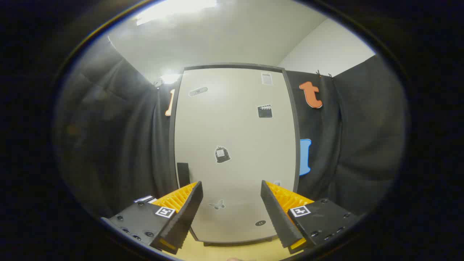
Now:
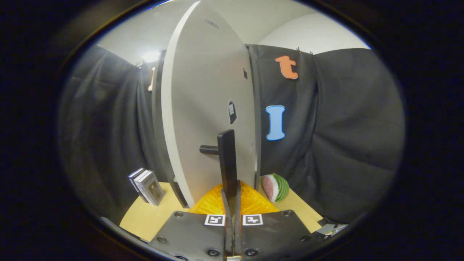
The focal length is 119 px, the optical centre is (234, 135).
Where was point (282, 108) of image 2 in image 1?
[309, 141]
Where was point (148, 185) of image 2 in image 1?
hidden
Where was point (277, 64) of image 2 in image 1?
[301, 92]
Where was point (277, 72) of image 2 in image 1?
[303, 101]
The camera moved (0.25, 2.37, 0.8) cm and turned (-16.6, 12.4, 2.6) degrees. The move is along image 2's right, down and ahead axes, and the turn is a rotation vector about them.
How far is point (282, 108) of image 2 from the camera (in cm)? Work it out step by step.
In image 1: (309, 141)
Lens distortion: too large to triangulate
Depth: about 85.8 cm
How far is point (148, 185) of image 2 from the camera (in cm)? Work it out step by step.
In image 1: hidden, so can't triangulate
Depth: about 51.1 cm
